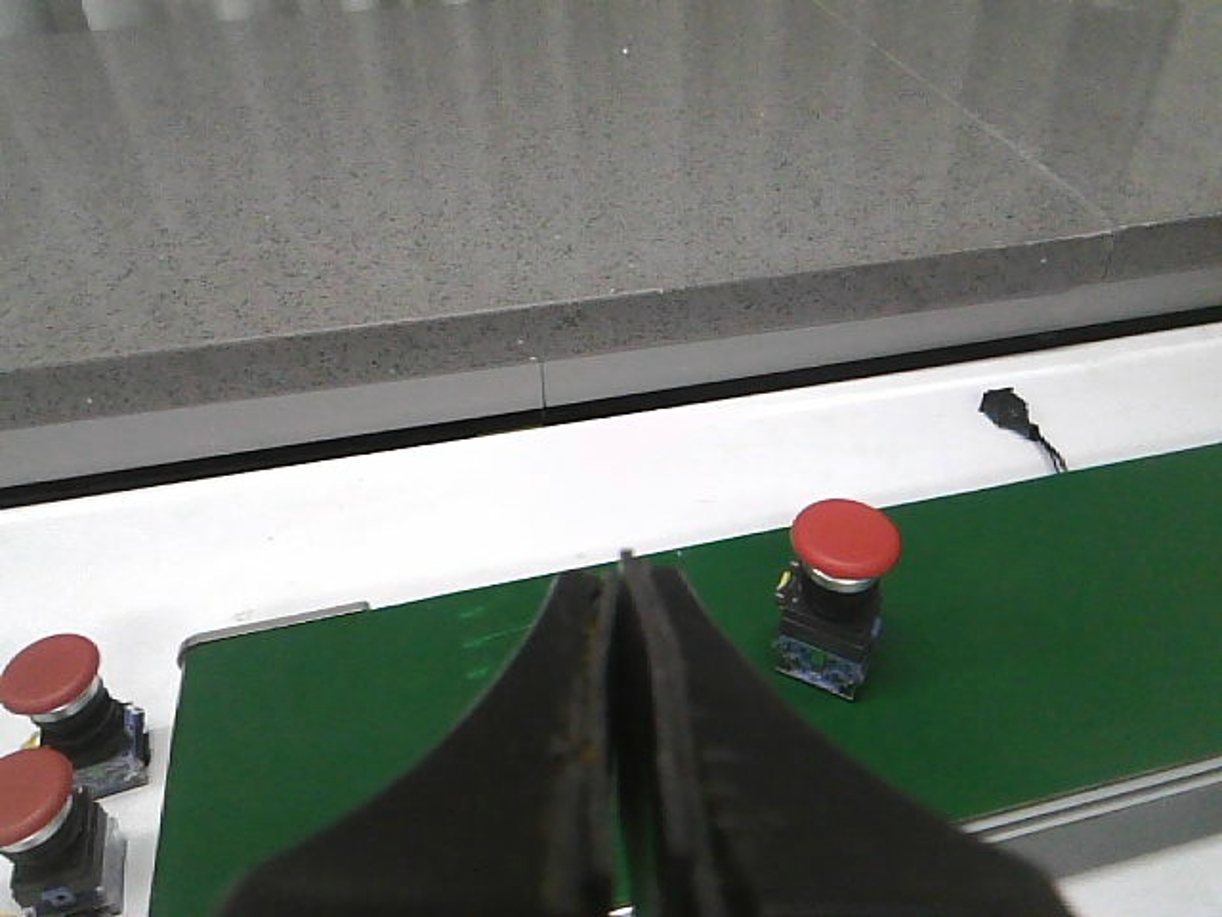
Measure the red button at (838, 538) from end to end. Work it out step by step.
True size ≈ 4.1 cm
Endpoints: (791, 538), (900, 538)
Apparent size = 900 - 791 = 109 px
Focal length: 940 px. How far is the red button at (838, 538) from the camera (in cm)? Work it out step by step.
Depth = focal length * true size / apparent size = 940 * 4.1 / 109 = 35.4 cm
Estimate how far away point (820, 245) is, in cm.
60.2
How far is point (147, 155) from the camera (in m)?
0.726
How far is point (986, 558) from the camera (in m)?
0.425
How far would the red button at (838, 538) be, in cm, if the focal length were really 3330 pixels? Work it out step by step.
Depth = focal length * true size / apparent size = 3330 * 4.1 / 109 = 125.3 cm
